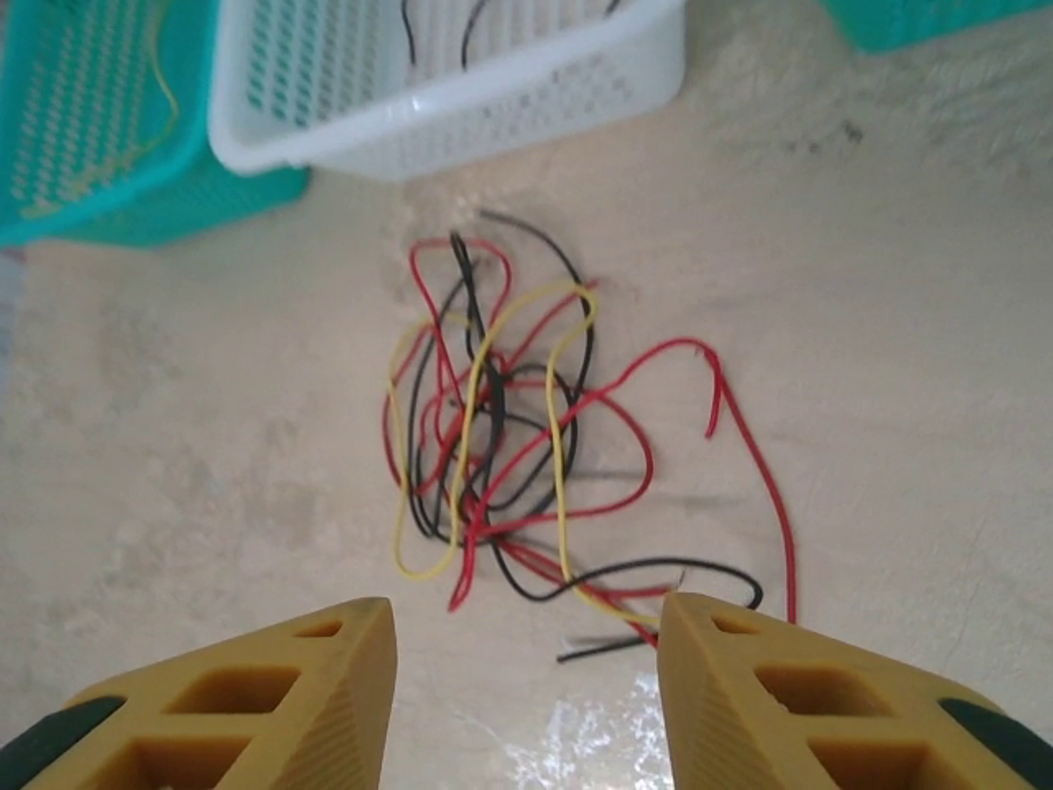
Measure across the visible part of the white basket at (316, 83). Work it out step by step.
Physical span ≈ 24.3 cm
Opposite edges: (213, 90), (678, 90)
Apparent span = 678 − 213 = 465 px
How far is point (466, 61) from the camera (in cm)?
39.6
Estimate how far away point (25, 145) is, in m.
0.490
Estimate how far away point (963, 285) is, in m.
0.256
